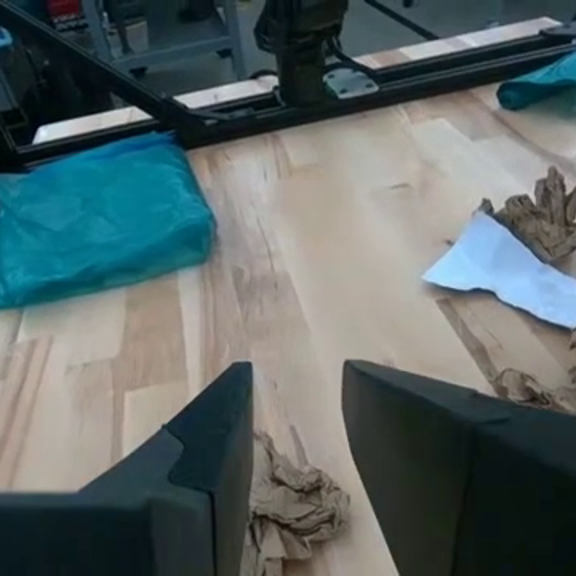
Does the TCP fall short of the scrap at 293,500 after 5 cm along its heading?
1. No
2. Yes
Answer: 2. Yes
